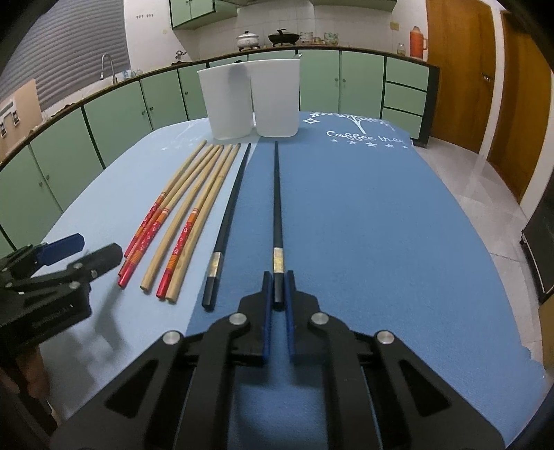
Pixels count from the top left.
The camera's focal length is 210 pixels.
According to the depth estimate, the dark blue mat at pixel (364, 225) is 161 mm from the camera.
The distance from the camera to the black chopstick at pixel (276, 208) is 178 mm.
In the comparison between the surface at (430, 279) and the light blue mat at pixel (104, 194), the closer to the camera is the surface at (430, 279).
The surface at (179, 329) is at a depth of 107 mm.
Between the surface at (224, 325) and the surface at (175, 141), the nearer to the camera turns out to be the surface at (224, 325).
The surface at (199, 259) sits 147 mm from the camera.
